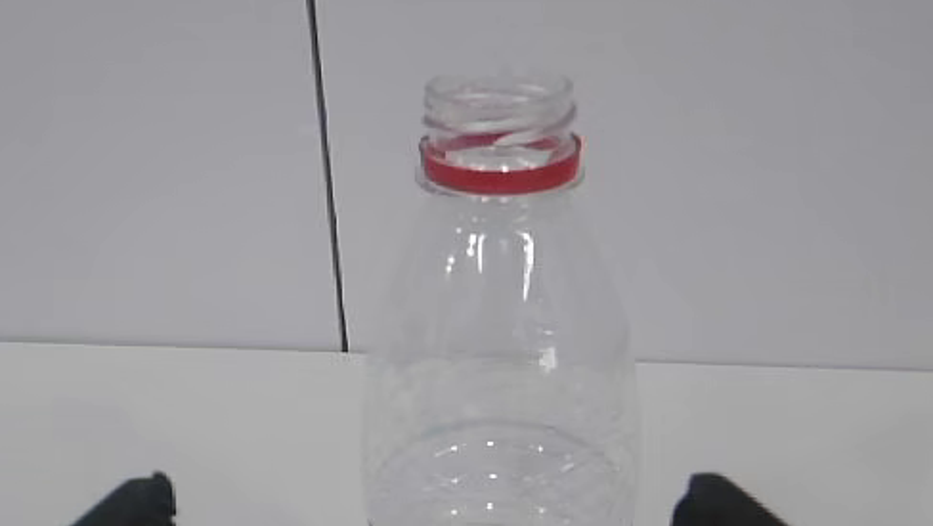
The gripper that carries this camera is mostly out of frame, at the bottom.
From the fingertips, the distance to the bottle at pixel (499, 450) comes to 7.2 cm.
